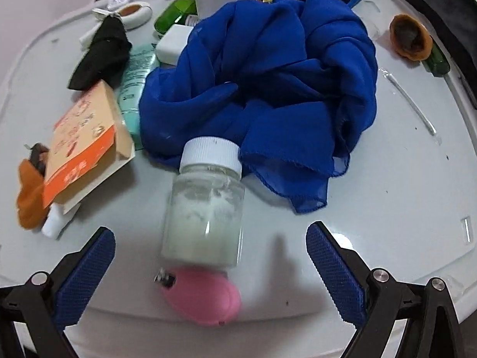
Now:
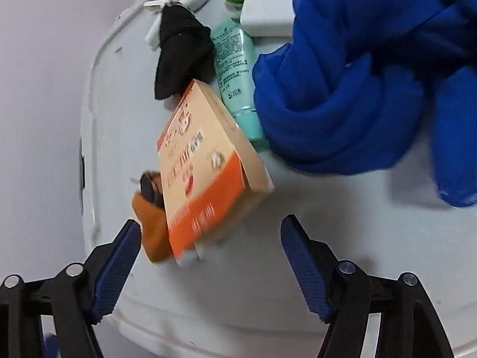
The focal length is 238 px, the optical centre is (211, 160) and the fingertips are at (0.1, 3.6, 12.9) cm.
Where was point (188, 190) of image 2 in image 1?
[69, 153]
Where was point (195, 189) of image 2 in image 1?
[75, 151]
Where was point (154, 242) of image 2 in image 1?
[28, 204]
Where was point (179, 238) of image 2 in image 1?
[51, 191]
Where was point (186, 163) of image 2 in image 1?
[74, 134]
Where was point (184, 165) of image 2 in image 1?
[72, 135]
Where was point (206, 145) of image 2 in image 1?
[94, 122]
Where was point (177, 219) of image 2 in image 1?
[53, 175]
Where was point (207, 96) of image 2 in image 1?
[108, 92]
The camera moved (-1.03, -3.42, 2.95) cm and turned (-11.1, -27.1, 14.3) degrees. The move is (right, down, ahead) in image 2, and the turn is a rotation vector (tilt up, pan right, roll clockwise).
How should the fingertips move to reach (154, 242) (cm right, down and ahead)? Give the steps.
Match in image 1: (28, 204)
Lens distortion: too large to triangulate
Estimated depth ≈ 15.9 cm
Right of the camera ≈ -4.0 cm
Down from the camera ≈ 5.8 cm
From the fingertips = (right, down, depth) - fingertips = (-4.0, 5.8, 15.9) - (0.1, 3.6, 12.9) = (-4.1, 2.2, 3.0) cm
Between the fingers? no
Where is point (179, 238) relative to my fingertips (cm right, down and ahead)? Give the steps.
Match in image 1: (51, 191)
Lens distortion: too large to triangulate
Estimated depth ≈ 12.2 cm
Right of the camera ≈ -1.7 cm
Down from the camera ≈ 4.2 cm
From the fingertips = (right, down, depth) - fingertips = (-1.7, 4.2, 12.2) - (0.1, 3.6, 12.9) = (-1.8, 0.6, -0.7) cm
Between the fingers? yes
